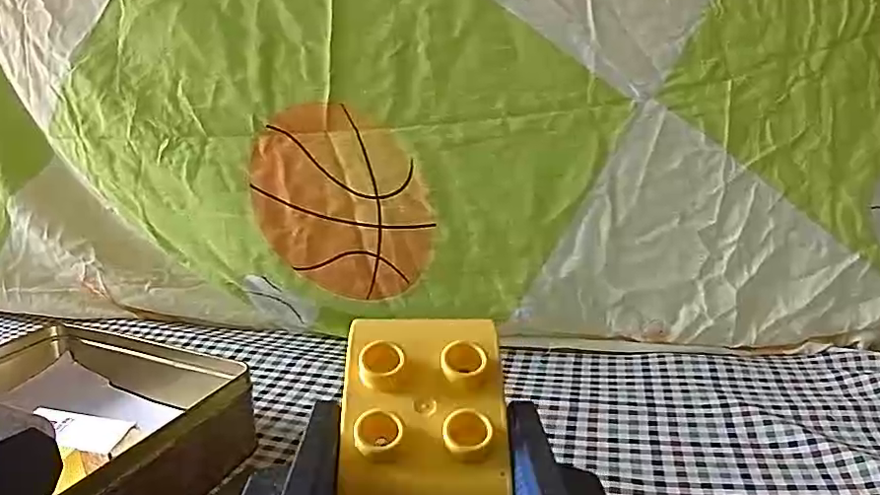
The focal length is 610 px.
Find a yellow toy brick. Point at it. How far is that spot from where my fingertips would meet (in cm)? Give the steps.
Where the fingertips would meet: at (424, 428), depth: about 12.9 cm
Yellow toy brick: at (425, 439), depth: about 10.5 cm
Ahead = object depth - fingertip depth = 10.5 - 12.9 = -2.4 cm
Right of the fingertips: about 0.0 cm
Down from the fingertips: about -0.5 cm
Distance = sqrt(ahead^2 + right^2 + down^2) = sqrt((-2.4)^2 + 0.0^2 + (-0.5)^2) = 2.5 cm
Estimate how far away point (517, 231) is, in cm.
46.4
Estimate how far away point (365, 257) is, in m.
0.48
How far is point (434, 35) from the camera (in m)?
0.44
